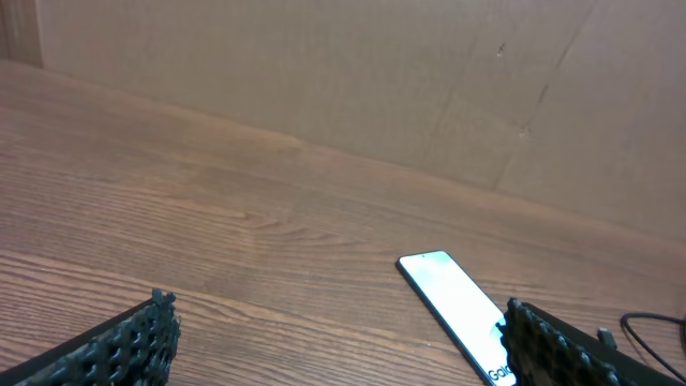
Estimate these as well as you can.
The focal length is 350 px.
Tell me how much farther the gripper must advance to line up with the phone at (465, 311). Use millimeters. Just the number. 188
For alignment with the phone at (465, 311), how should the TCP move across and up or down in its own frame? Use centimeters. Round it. right: 12, down: 18
